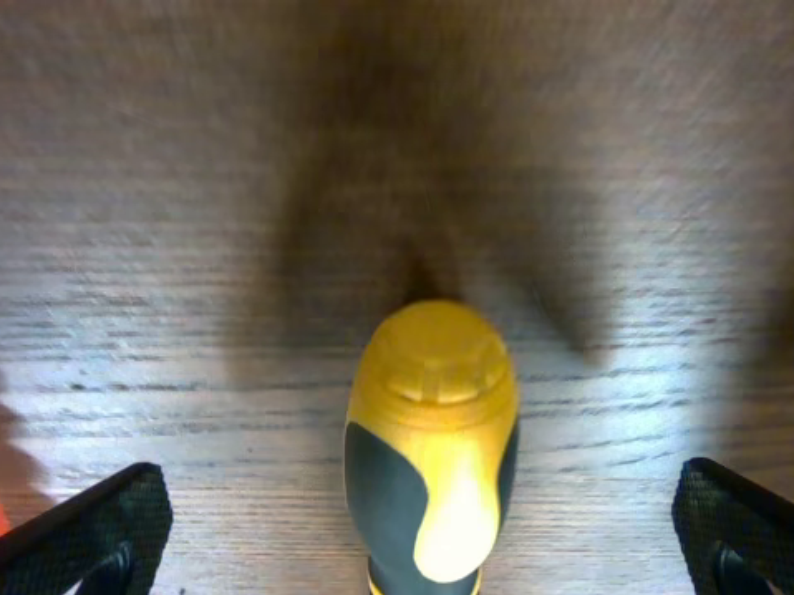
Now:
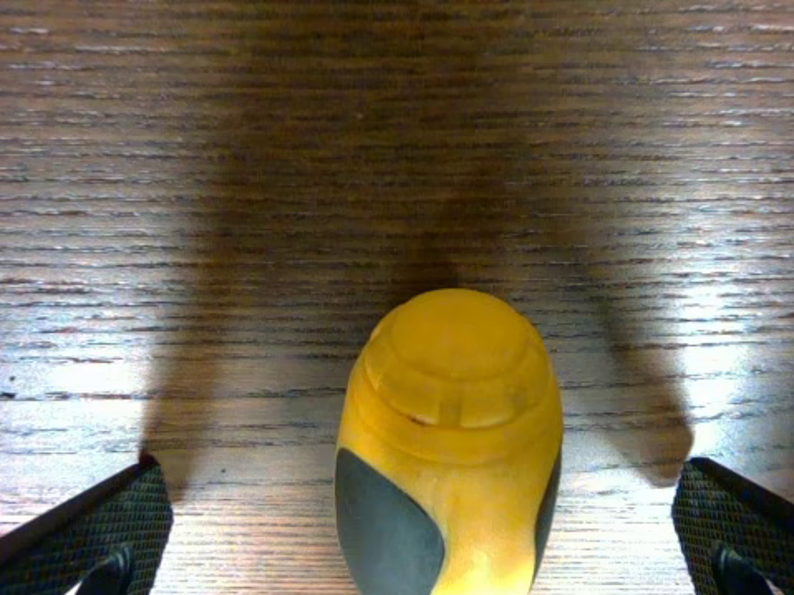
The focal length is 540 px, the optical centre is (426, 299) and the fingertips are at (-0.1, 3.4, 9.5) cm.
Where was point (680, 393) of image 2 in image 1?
[624, 385]
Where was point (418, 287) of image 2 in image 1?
[408, 299]
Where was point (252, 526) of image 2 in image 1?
[272, 498]
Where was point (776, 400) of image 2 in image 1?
[701, 391]
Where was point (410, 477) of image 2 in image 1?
[402, 440]
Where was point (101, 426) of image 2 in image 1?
[152, 413]
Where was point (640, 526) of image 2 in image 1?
[598, 499]
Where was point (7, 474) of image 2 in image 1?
[72, 453]
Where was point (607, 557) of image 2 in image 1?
[572, 527]
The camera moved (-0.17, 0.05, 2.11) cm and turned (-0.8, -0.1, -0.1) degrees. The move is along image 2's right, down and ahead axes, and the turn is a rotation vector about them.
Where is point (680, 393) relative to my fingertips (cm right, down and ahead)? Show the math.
Match in image 1: (624, 385)
Lens distortion: small
Without the rotation = (624, 385) rotated by (0.8, 0.1, 0.1) degrees = (625, 378)
Parallax in x = 625 - 680 = -55 px
Pixels from centre = 625 - 426 = 199 px
Depth = (focal length * move right - pixels from centre * move ahead) / parallax = (540 * (-0.17) - 199 * 2.11) / (-55) = (-91.8 - 419.89) / (-55) = -511.69 / (-55) = 9.3 cm
Right of the camera = (x - centre x) * depth / focal length = (680 - 426) * 9.3 / 540 = 4.4 cm
Down from the camera = (y - centre y) * depth / focal length = (393 - 299) * 9.3 / 540 = 1.6 cm
From the fingertips = (right, down, depth) - fingertips = (4.4, 1.6, 9.3) - (-0.1, 3.4, 9.5) = (4.5, -1.8, -0.2) cm
Between the fingers? maybe
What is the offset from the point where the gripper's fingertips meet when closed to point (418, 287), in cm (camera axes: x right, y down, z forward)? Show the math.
Match in image 1: (408, 299)
Lens distortion: small
Without the rotation = (408, 299) rotated by (0.8, 0.1, 0.1) degrees = (409, 291)
Parallax in x = 409 - 418 = -9 px, too small to triangulate
Estimated depth: about 7.8 cm
Right of the camera = (x - centre x) * depth / focal length = (418 - 426) * 7.8 / 540 = -0.1 cm
Down from the camera = (y - centre y) * depth / focal length = (287 - 299) * 7.8 / 540 = -0.2 cm
From the fingertips = (right, down, depth) - fingertips = (-0.1, -0.2, 7.8) - (-0.1, 3.4, 9.5) = (0.0, -3.6, -1.7) cm
Between the fingers? no
